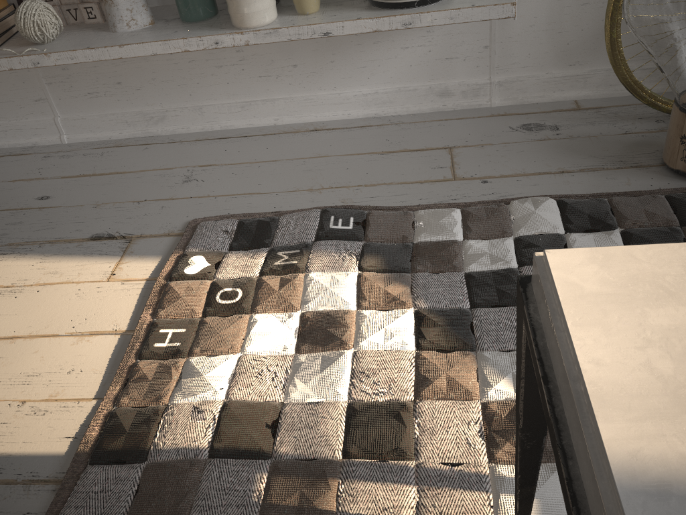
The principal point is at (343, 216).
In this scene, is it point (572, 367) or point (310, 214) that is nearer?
point (572, 367)

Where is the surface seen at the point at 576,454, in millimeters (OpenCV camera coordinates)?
(149, 151, 378)

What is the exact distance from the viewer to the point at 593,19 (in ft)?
5.28

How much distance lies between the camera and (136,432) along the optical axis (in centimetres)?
97

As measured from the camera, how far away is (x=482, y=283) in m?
1.15

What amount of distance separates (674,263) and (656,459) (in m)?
0.17

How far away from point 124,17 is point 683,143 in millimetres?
1366

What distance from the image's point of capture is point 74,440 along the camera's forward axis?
3.29ft

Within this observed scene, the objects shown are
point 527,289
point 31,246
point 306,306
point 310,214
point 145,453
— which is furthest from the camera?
point 31,246

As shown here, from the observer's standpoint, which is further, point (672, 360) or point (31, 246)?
point (31, 246)

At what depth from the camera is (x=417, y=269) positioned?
1.21m

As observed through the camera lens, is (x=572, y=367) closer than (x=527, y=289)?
Yes

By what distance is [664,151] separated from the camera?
1396 mm

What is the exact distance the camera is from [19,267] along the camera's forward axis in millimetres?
1424

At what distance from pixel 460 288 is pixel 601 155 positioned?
0.60 m

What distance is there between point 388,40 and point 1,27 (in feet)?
3.44

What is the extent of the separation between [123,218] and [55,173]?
410mm

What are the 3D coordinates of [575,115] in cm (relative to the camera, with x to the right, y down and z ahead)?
(65, -29, 166)

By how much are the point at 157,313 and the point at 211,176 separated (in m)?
0.55

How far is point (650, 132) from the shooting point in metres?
1.54

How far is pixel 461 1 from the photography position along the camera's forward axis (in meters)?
1.36

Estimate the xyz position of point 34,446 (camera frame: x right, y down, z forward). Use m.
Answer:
(-0.52, 0.39, 1.00)

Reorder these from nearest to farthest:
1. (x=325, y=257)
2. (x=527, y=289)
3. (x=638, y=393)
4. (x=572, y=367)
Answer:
(x=638, y=393)
(x=572, y=367)
(x=527, y=289)
(x=325, y=257)
